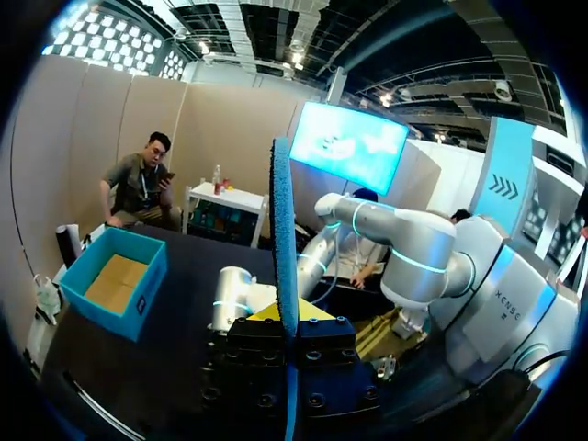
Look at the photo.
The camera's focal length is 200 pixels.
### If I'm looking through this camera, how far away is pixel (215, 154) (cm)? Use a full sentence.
Pixel (215, 154) is at a depth of 209.3 centimeters.

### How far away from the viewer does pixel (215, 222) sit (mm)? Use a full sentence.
In this image, the depth of pixel (215, 222) is roughly 1838 millimeters.

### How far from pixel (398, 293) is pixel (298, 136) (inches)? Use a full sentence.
The actual distance between pixel (298, 136) and pixel (398, 293) is close to 73.0 inches.

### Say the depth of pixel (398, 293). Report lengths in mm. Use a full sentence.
The range from the camera to pixel (398, 293) is 306 millimeters.

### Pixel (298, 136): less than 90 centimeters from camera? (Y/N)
N

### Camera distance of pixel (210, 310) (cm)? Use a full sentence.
The estimated depth of pixel (210, 310) from the camera is 59.3 centimeters.

